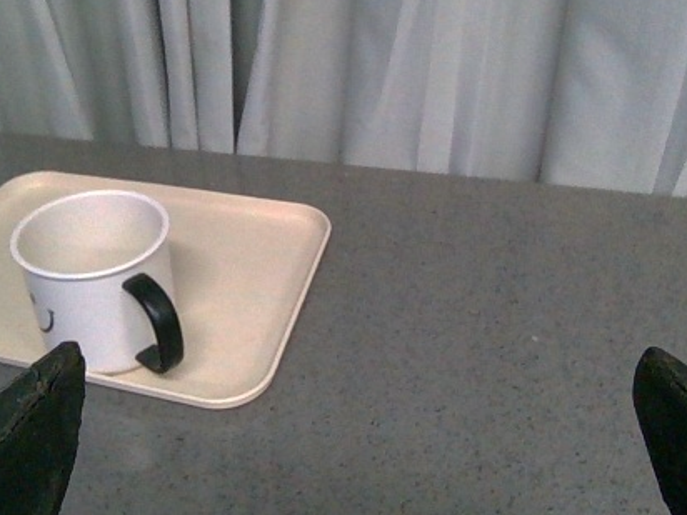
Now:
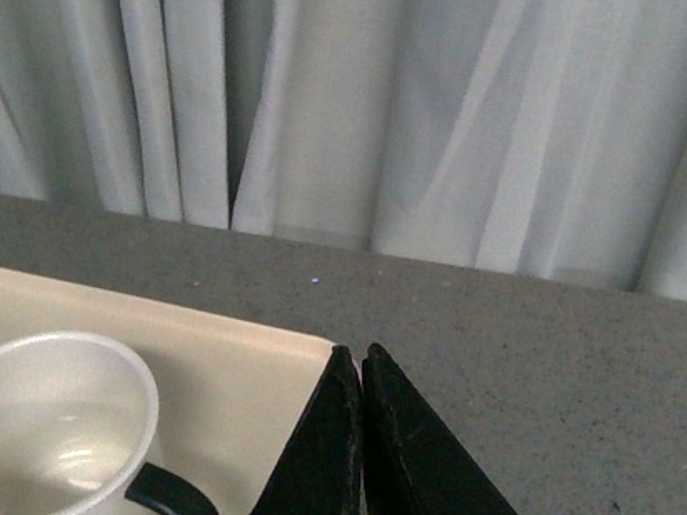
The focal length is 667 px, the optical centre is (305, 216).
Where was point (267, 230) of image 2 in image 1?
[263, 152]
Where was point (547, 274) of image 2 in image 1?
[469, 172]
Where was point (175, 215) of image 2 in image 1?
[193, 145]
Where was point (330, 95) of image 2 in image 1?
[307, 43]
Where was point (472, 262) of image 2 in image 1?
[414, 166]
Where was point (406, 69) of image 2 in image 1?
[357, 17]
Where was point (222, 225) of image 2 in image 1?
[229, 150]
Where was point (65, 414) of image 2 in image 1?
[134, 227]
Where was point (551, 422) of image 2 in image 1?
[462, 251]
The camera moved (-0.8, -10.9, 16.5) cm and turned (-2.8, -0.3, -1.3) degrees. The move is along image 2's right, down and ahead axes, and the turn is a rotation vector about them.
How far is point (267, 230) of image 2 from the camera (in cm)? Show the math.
Same point in image 1: (263, 152)
Lens distortion: small
Corrected for the turn = (263, 152) rotated by (2.8, 0.3, 1.3) degrees = (268, 118)
Disparity in y = 118 − 230 = -112 px
Pixels from centre = 118 − 216 = -98 px
Depth = (focal length × move down − pixels from centre × move ahead) / disparity = (667 × (-10.9) − (-98) × 16.5) / (-112) = (-7270.3 − (-1617)) / (-112) = -5653.3 / (-112) = 50.5 cm
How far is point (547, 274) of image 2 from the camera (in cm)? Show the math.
Same point in image 1: (469, 172)
Lens distortion: small
Corrected for the turn = (469, 172) rotated by (2.8, 0.3, 1.3) degrees = (475, 143)
Disparity in y = 143 − 274 = -131 px
Pixels from centre = 143 − 216 = -73 px
Depth = (focal length × move down − pixels from centre × move ahead) / disparity = (667 × (-10.9) − (-73) × 16.5) / (-131) = (-7270.3 − (-1204.5)) / (-131) = -6065.8 / (-131) = 46.3 cm
